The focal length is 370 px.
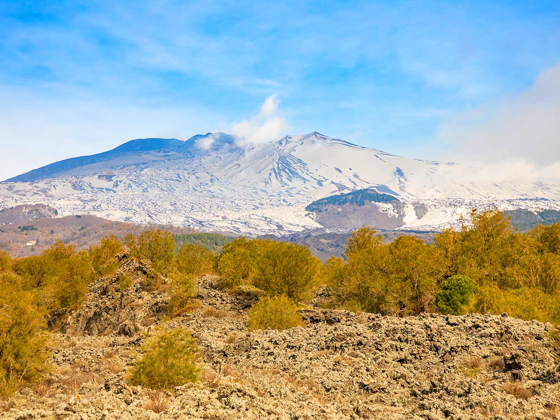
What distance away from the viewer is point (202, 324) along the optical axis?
27339mm

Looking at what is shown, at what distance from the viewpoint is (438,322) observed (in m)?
19.2

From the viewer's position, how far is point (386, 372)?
577 inches

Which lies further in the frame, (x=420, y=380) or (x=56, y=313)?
(x=56, y=313)

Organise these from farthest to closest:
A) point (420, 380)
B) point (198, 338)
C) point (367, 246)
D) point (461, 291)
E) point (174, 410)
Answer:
1. point (367, 246)
2. point (461, 291)
3. point (198, 338)
4. point (420, 380)
5. point (174, 410)

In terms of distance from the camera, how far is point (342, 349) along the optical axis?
18.1 meters

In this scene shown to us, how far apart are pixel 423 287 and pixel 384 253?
6.71 metres

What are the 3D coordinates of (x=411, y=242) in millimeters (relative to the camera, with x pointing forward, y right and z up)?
(46178, 16484, -4067)

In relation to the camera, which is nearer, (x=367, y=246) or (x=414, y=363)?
(x=414, y=363)

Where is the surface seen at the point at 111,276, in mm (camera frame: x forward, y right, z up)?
(41939, -19241, -7616)

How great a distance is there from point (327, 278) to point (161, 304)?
1943cm

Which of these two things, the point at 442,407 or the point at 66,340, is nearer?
the point at 442,407

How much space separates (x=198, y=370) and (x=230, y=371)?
7.77 feet

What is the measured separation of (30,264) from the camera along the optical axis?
4757 cm

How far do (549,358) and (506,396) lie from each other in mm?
4621

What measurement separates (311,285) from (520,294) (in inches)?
670

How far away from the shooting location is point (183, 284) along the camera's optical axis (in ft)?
105

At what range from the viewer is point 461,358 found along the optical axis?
15063mm

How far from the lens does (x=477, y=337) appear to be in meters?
16.8

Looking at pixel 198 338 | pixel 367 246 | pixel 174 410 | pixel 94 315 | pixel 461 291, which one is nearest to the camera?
pixel 174 410

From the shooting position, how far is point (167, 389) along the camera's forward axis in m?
12.9

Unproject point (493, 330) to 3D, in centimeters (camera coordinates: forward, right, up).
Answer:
(1702, 989, -560)

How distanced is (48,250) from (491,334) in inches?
2164
